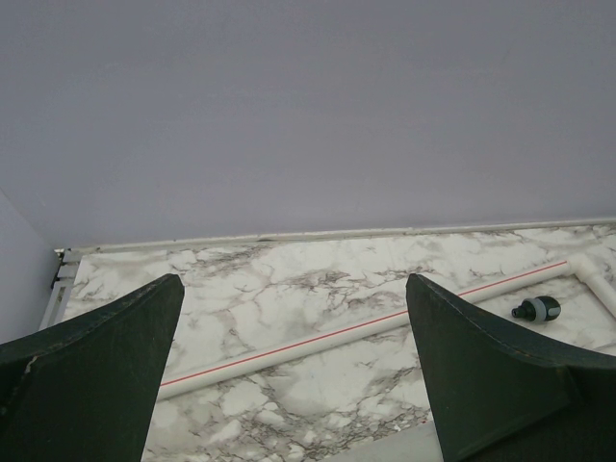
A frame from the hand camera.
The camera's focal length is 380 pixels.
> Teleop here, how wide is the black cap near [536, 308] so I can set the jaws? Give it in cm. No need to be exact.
Roughly 4 cm
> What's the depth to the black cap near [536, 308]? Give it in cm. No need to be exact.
Roughly 55 cm
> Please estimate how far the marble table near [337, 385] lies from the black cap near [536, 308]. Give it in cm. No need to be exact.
Roughly 31 cm
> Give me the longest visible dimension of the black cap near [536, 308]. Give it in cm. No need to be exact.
Roughly 7 cm
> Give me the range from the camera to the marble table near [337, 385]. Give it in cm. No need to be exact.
Roughly 51 cm
